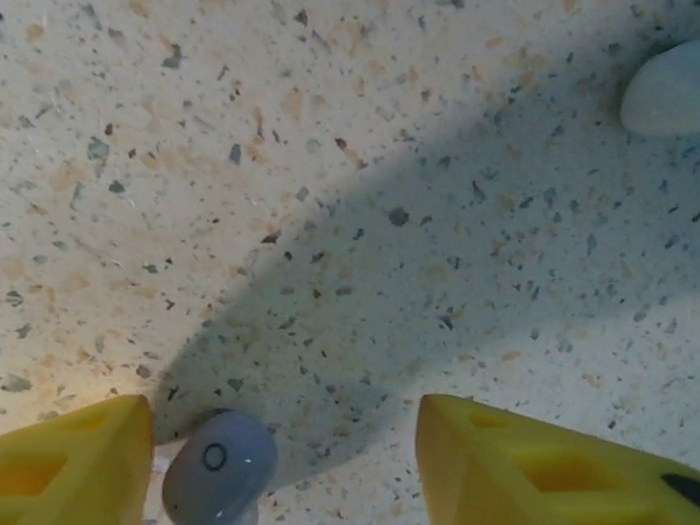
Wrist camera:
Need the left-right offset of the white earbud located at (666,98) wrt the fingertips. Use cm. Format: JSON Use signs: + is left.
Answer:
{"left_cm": -6.3}
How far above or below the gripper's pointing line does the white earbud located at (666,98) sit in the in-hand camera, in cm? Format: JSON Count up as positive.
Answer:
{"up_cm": 5.2}
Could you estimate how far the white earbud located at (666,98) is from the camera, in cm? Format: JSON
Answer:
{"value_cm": 8.7}
